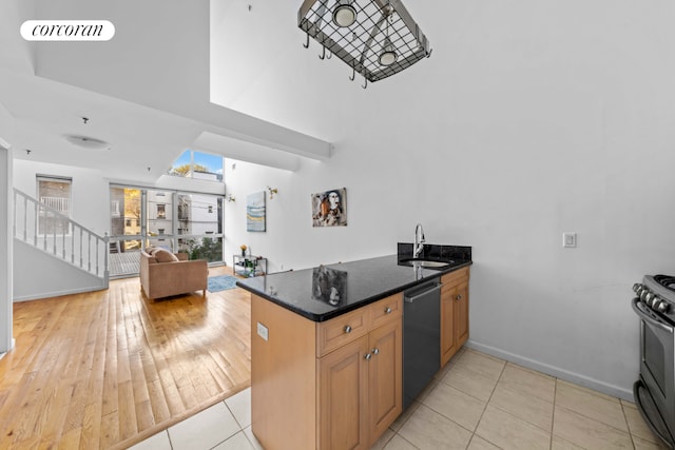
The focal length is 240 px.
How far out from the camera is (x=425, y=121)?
2.60 meters

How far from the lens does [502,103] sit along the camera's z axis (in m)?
2.11

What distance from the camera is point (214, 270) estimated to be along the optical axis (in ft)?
21.9

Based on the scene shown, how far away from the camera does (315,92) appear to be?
3.97 m

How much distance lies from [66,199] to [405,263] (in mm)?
6955

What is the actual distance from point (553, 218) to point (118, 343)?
168 inches

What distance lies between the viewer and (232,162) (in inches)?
277

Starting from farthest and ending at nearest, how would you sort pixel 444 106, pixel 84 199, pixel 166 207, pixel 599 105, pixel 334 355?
1. pixel 166 207
2. pixel 84 199
3. pixel 444 106
4. pixel 599 105
5. pixel 334 355

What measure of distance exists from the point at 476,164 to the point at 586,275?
118cm

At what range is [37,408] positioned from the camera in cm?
162

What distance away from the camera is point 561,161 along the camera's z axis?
73.0 inches

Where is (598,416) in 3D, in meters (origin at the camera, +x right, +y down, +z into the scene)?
(1.63, 1.20, 1.51)

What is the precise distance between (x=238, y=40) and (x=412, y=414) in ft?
18.2

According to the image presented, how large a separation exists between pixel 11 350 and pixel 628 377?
17.1ft

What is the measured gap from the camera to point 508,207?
6.89ft

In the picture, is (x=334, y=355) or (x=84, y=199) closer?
(x=334, y=355)

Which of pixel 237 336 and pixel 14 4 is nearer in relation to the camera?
pixel 14 4

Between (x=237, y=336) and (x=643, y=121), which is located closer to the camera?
(x=643, y=121)

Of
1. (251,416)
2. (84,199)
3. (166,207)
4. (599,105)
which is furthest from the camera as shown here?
(166,207)

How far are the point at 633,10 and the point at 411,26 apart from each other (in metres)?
1.75

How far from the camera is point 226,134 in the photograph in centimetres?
266

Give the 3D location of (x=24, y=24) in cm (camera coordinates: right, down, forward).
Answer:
(-203, -130, 157)

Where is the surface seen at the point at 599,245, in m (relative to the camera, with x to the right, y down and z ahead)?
(1.88, 0.14, 1.74)
